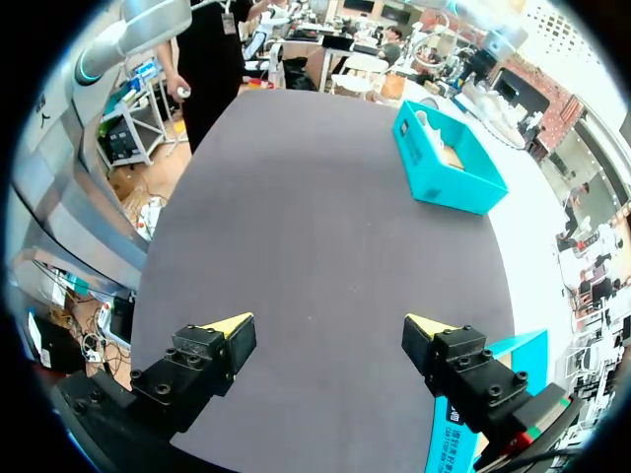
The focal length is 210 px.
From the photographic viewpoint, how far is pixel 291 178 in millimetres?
487

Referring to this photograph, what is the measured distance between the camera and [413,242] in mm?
460

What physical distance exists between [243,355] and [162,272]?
0.389 m

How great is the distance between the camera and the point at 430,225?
495 mm

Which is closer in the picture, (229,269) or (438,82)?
(229,269)

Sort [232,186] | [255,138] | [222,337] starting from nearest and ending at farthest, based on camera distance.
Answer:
1. [222,337]
2. [232,186]
3. [255,138]

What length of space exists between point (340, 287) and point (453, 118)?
0.753 metres

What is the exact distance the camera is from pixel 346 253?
0.419 metres

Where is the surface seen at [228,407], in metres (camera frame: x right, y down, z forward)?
(-0.179, 0.291, 0.245)

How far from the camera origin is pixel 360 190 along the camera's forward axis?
505mm

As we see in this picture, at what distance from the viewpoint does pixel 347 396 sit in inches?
11.53

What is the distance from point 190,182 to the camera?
437mm

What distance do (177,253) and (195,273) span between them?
0.068 meters

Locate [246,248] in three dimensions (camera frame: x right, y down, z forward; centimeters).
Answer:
(-16.5, 1.3, 38.9)

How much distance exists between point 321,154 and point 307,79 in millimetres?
1947

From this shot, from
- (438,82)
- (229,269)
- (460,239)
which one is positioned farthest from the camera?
(438,82)

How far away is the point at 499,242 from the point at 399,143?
48.3 centimetres

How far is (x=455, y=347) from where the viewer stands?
64 mm

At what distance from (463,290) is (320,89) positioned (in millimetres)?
2554

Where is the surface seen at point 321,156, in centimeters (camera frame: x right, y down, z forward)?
(-2.2, -23.9, 54.2)

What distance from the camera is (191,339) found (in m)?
0.063

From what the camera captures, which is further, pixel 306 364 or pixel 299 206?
pixel 299 206

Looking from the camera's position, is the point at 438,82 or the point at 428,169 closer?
the point at 428,169
